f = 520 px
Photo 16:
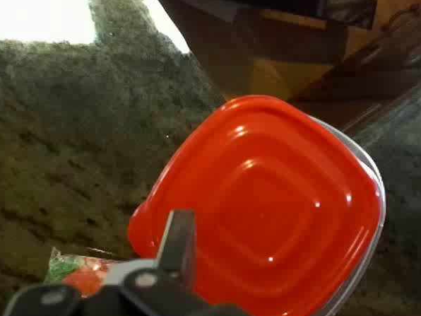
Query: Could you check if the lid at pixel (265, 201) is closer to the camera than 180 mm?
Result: No
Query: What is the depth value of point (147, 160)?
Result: I'd estimate 464 mm.
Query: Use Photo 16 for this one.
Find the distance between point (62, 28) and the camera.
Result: It's 449 mm away.
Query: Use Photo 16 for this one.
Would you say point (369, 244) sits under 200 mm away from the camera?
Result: No
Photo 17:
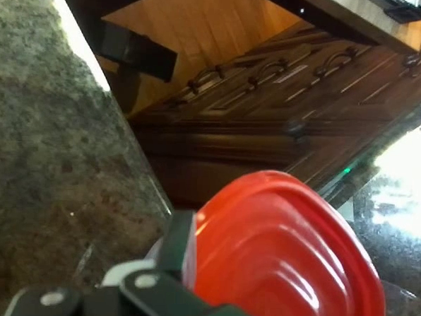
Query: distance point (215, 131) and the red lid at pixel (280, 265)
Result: Close to 525 mm.
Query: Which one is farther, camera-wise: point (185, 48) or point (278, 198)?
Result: Point (185, 48), it's more distant.
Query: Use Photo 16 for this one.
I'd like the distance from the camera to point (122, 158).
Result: Depth: 462 mm.
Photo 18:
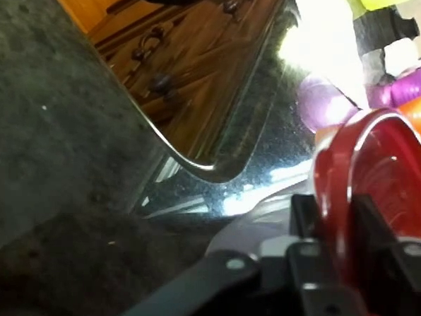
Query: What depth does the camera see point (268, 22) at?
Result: The camera is 498 mm from point (268, 22).
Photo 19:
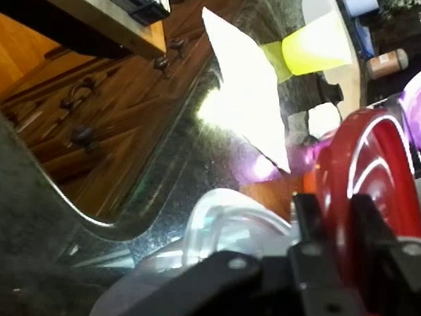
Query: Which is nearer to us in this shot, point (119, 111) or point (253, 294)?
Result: Point (253, 294) is closest.
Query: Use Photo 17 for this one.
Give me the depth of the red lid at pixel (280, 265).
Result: About 261 mm.
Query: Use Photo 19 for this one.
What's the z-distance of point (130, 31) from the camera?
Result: Somewhere near 618 mm.
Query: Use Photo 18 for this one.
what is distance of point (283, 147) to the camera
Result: Looks like 380 mm.
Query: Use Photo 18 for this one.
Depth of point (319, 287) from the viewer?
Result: 103 mm or so.
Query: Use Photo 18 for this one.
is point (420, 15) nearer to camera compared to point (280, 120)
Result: No
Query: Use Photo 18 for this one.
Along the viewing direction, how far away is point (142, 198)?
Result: Its depth is about 242 mm.
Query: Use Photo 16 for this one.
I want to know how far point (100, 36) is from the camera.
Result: Looks like 451 mm.
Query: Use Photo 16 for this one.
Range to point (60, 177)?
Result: The camera is 462 mm from point (60, 177).
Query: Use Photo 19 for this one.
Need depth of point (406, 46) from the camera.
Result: Approximately 1643 mm.
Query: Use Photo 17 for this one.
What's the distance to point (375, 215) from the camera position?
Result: 432 mm or so.
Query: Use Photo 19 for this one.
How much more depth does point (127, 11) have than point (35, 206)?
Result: 364 mm.
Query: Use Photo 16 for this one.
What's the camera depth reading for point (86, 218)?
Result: It's 467 mm away.
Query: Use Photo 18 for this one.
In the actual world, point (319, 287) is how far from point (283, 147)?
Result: Roughly 280 mm in a straight line.
